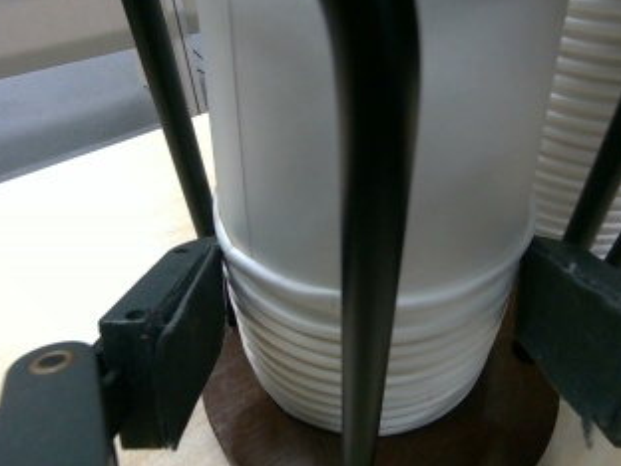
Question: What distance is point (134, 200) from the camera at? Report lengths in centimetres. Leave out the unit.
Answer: 22

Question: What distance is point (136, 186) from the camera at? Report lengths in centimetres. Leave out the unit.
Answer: 23

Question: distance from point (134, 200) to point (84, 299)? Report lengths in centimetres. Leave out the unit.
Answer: 6

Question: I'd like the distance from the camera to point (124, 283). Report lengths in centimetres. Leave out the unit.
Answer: 17

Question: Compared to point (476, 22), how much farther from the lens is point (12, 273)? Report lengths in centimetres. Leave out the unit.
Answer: 13

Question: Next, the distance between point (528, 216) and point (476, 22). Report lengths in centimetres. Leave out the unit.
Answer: 4

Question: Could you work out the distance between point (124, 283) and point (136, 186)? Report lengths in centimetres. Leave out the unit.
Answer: 7

